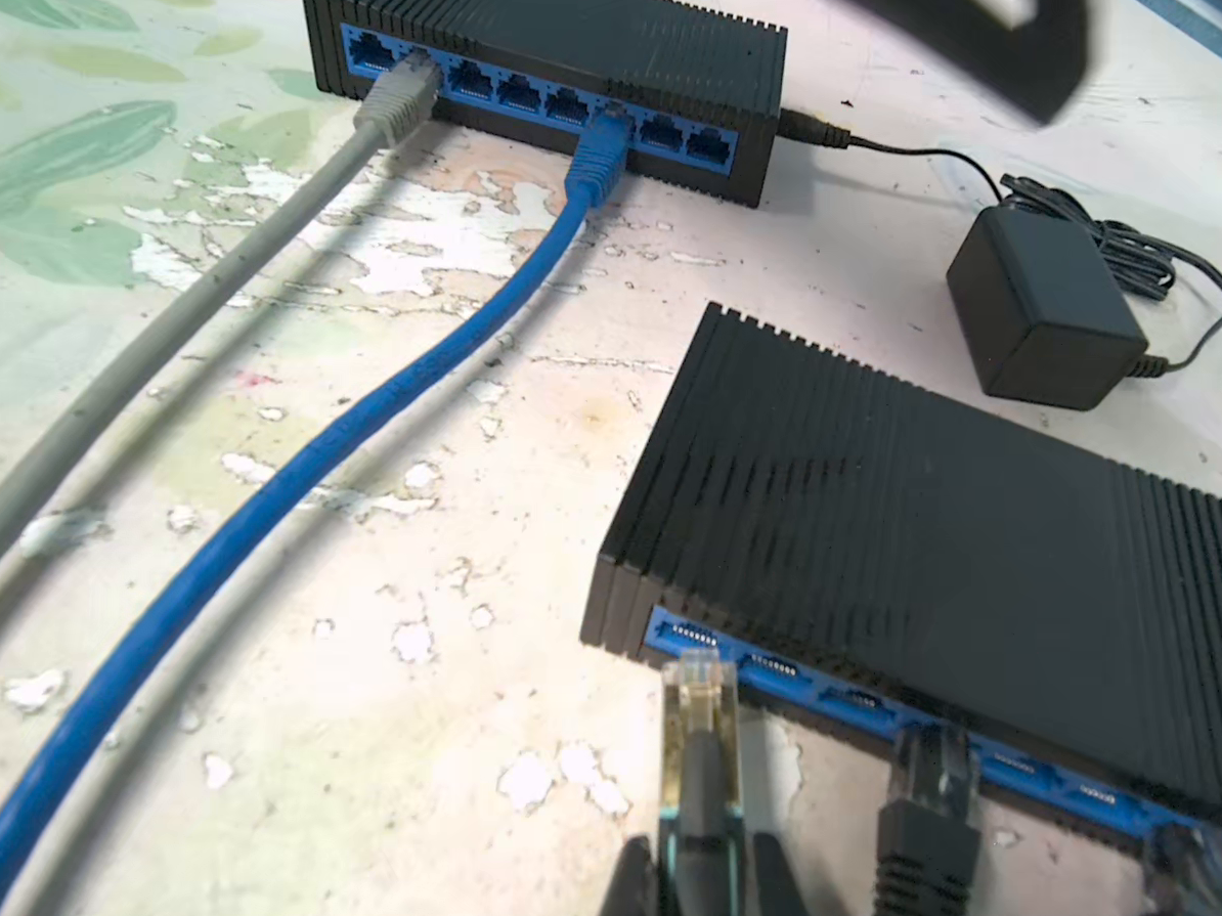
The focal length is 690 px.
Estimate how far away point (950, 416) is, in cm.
14.5
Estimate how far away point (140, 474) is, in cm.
13.0
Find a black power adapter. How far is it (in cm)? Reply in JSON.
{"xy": [1046, 322], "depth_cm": 17.4}
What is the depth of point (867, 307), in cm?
20.5
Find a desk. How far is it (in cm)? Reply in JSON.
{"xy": [332, 684], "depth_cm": 11.5}
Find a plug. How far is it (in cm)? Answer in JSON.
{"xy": [698, 716], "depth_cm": 9.7}
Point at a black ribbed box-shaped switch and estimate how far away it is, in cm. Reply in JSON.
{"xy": [969, 578], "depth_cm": 12.0}
